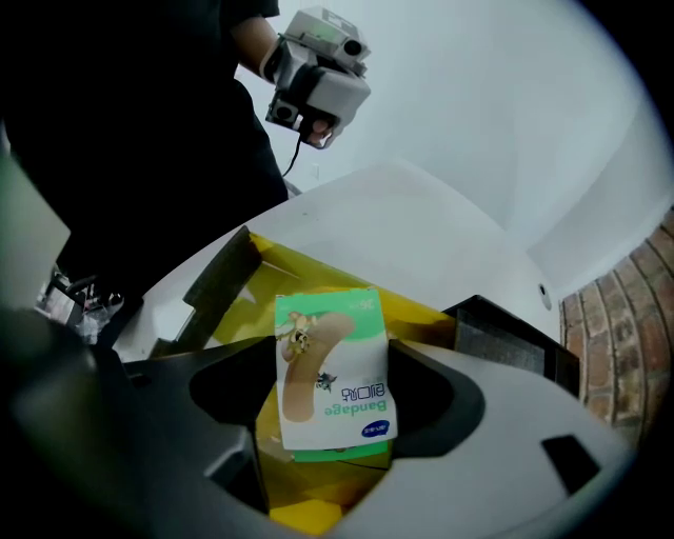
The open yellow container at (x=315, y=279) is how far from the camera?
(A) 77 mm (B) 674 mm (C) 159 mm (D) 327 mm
(C) 159 mm
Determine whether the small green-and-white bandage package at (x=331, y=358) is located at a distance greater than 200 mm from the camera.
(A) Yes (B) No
(B) No
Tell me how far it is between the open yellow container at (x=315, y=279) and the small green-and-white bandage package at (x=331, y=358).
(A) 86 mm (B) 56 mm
(A) 86 mm
